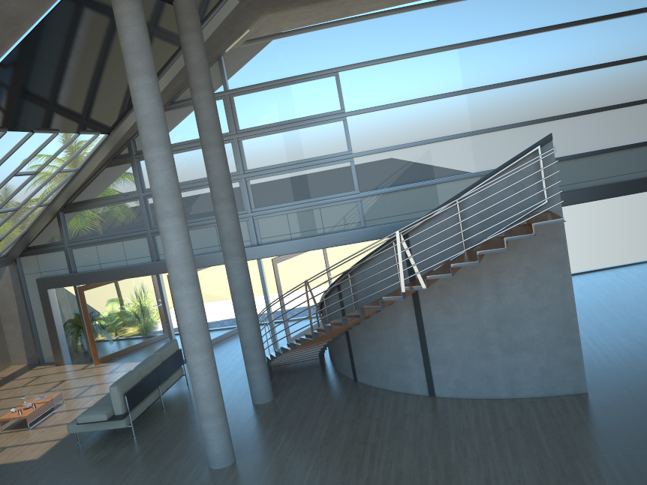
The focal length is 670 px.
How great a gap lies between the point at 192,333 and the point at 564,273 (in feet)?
16.8

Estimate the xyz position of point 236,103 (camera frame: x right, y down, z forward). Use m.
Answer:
(-1.92, -3.07, 14.65)

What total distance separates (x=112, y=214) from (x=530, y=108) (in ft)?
32.2

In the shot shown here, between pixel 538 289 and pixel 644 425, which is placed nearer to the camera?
pixel 644 425

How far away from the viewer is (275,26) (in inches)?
608

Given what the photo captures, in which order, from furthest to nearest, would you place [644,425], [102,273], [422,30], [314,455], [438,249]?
[102,273] → [422,30] → [438,249] → [314,455] → [644,425]

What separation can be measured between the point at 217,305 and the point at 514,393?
28.0 ft

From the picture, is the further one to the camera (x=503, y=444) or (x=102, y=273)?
(x=102, y=273)

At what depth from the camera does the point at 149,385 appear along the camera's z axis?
11.5m

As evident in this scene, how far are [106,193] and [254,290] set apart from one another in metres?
8.05

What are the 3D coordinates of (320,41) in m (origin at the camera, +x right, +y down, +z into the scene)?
(-0.06, -4.31, 14.28)

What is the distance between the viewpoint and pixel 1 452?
1110 cm

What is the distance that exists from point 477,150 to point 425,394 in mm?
6237

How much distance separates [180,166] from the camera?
15.1 metres

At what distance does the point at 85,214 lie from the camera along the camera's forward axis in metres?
16.0

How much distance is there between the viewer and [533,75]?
14299mm

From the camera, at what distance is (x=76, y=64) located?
33.3 ft

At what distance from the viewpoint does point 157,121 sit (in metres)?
8.48

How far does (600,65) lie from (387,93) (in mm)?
4475

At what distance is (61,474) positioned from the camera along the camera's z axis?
9700mm

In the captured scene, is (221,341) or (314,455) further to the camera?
(221,341)

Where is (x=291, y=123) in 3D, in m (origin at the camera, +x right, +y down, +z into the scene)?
(-0.70, -2.60, 14.49)

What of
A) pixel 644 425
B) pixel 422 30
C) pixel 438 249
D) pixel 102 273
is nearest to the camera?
pixel 644 425
